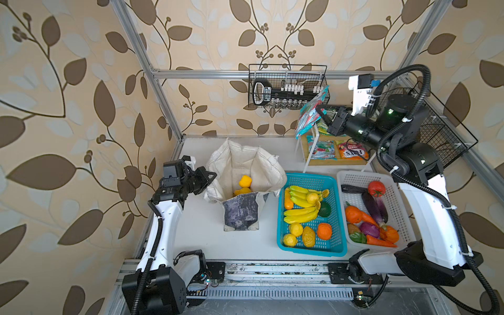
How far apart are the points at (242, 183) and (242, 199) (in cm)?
24.6
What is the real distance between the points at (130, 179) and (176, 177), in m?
0.341
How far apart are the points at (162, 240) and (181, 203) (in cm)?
12.7
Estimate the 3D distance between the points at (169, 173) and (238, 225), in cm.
41.6
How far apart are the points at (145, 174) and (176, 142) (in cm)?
37.8
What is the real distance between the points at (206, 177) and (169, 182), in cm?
12.6
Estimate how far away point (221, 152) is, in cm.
81.4
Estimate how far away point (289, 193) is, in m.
0.902
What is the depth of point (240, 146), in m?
0.808
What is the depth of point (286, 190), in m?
0.942
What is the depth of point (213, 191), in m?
0.723
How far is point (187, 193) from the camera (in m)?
0.610
